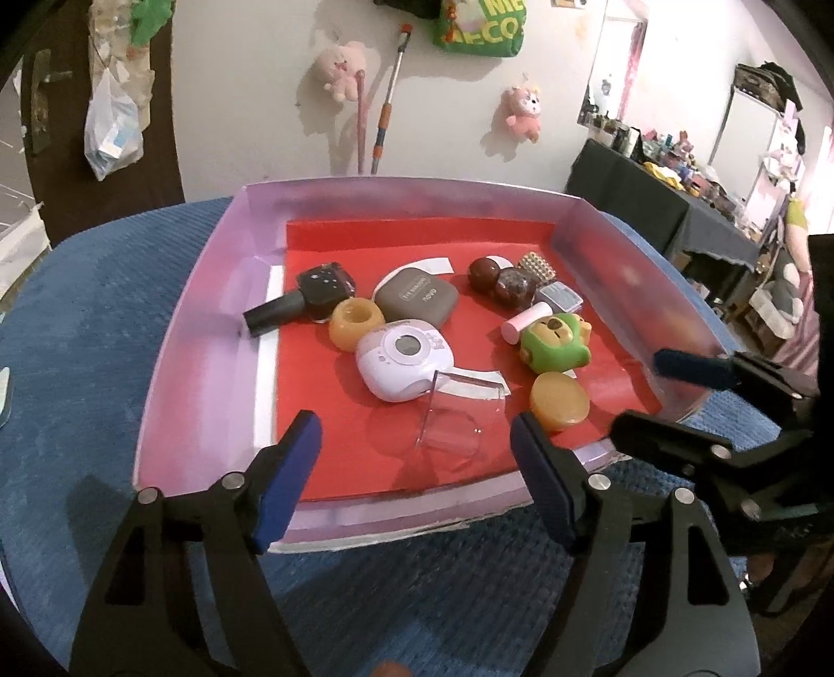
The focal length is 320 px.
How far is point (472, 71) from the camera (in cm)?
94.4
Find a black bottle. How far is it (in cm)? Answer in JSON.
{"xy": [308, 297], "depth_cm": 19.9}
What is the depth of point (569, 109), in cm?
110.0
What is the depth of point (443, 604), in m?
0.105
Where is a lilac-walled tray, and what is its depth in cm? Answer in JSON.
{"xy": [209, 313], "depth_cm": 14.9}
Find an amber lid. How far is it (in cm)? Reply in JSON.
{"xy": [561, 401], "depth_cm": 16.8}
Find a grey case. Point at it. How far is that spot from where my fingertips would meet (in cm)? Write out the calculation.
Where the fingertips would meet: at (413, 418), depth ≈ 13.1 cm
Grey case: at (417, 300), depth ≈ 20.9 cm
Ahead = object depth − fingertip depth = 20.9 − 13.1 = 7.8 cm
Right of the fingertips ≈ 0.3 cm
Down from the fingertips ≈ -5.7 cm
Total distance = √(ahead² + right² + down²) = √(7.8² + 0.3² + (-5.7)²) = 9.7 cm
